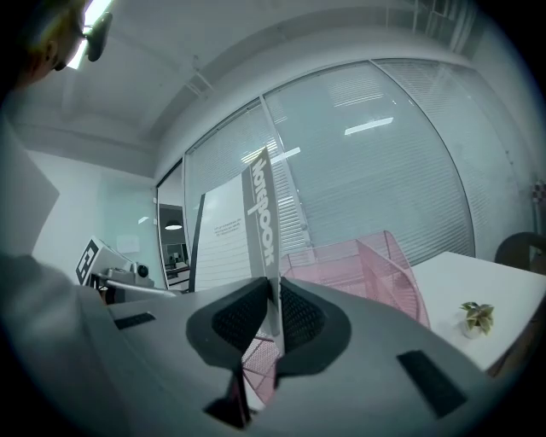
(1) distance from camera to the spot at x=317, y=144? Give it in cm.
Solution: Approx. 72.2 cm
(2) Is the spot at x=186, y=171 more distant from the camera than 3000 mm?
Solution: No
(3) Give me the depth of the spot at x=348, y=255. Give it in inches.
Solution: Approx. 14.2 in
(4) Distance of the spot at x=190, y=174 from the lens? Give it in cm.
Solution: Approx. 125.5 cm
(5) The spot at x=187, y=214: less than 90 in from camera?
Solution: Yes
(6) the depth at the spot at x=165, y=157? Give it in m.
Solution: Approx. 1.556 m
